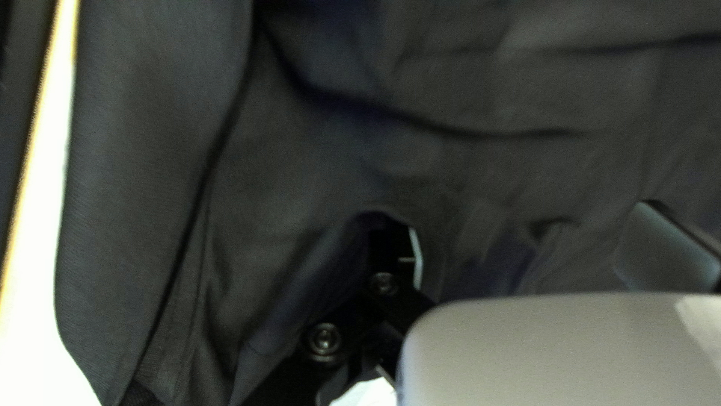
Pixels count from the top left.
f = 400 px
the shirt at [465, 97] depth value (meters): 0.17
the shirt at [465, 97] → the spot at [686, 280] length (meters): 0.10
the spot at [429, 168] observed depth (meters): 0.18
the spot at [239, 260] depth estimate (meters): 0.16
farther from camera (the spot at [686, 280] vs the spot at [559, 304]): spot at [686, 280]
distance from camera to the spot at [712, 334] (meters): 0.07
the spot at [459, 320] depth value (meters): 0.07
